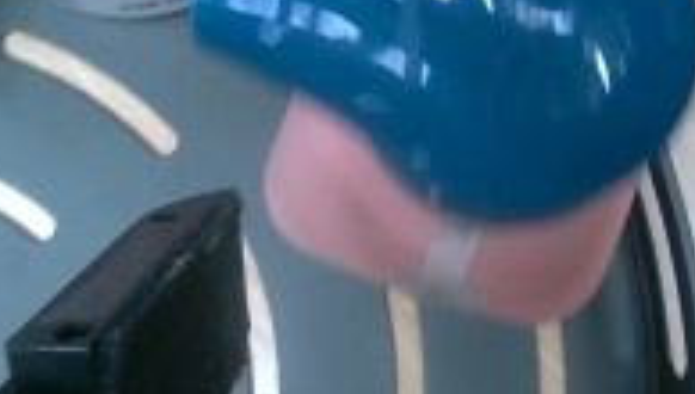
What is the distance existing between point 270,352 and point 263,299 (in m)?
0.015

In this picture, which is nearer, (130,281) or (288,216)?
(130,281)

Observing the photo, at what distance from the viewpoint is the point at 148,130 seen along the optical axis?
0.225 metres

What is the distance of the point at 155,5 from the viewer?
214 mm

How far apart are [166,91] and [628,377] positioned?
152 millimetres

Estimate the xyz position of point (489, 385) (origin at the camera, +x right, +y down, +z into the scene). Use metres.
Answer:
(0.040, 0.053, 0.214)

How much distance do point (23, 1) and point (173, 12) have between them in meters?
0.041

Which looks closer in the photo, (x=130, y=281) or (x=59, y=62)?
(x=130, y=281)

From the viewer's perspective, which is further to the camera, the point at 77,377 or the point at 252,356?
the point at 252,356

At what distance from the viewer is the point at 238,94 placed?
0.223 m

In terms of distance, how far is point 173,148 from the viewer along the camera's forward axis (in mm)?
224

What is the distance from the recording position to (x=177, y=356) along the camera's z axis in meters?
0.082

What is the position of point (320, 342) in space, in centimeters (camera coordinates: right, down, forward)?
(-0.7, 4.0, 21.8)

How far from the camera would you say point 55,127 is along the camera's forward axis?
0.226 metres

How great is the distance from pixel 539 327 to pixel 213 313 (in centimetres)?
14.2

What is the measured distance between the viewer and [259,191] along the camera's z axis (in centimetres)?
22.2

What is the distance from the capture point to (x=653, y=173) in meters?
0.183

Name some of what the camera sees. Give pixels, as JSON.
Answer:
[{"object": "pink bottle", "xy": [474, 48]}]
